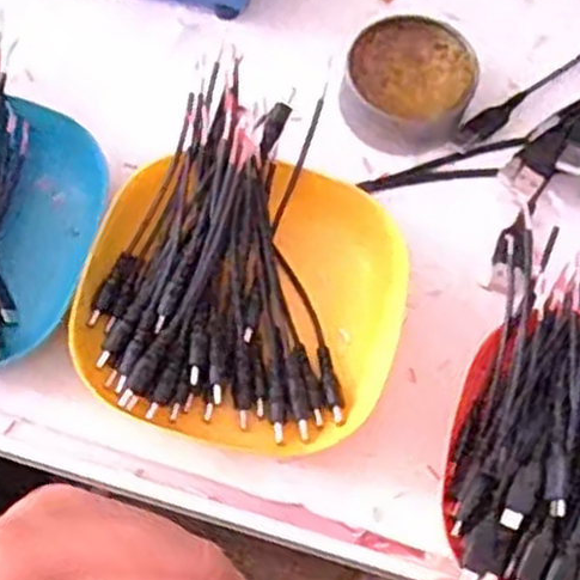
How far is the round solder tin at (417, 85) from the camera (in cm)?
46.6
